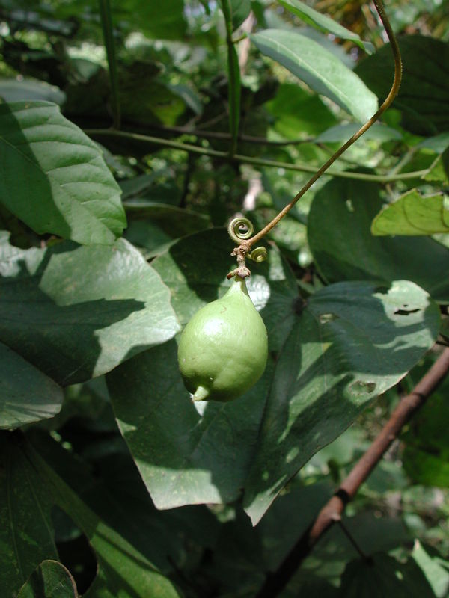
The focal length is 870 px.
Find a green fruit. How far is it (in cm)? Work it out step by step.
Location: (223, 347)
Opposite edges: (206, 399), (244, 279)
Apparent span = √((244 - 206)² + (399 - 279)²) = 126 px
Real span ≈ 3.9 cm
Depth = focal length · real span / apparent span = 870 · 3.9 / 126 = 26.9 cm
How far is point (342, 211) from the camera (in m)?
0.394
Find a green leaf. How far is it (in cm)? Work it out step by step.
Location: (245, 422)
Opposite edges: (131, 451), (420, 290)
Apparent span = √((420 - 131)² + (451 - 290)²) = 331 px
Real span ≈ 12.4 cm
Depth = focal length · real span / apparent span = 870 · 12.4 / 331 = 32.6 cm
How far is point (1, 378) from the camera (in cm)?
30.0
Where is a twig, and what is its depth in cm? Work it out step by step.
Location: (245, 158)
Opposite edges: (87, 131), (425, 173)
Apparent span = √((425 - 87)² + (173 - 131)²) = 341 px
Real span ≈ 15.5 cm
Depth = focal length · real span / apparent span = 870 · 15.5 / 341 = 39.5 cm
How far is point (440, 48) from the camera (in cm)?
40.1
